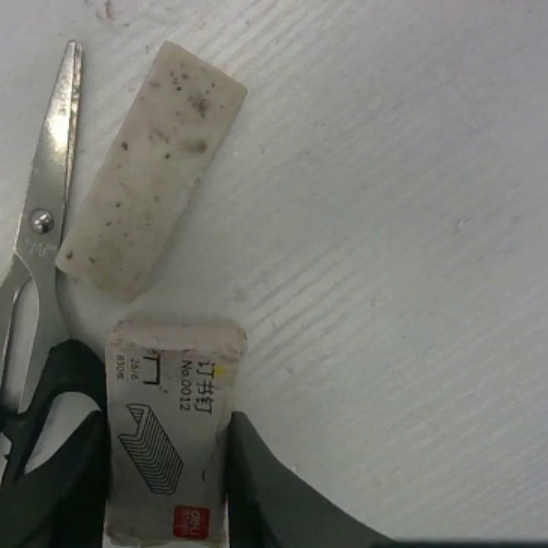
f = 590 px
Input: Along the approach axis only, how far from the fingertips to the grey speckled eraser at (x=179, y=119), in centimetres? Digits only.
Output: 4.1
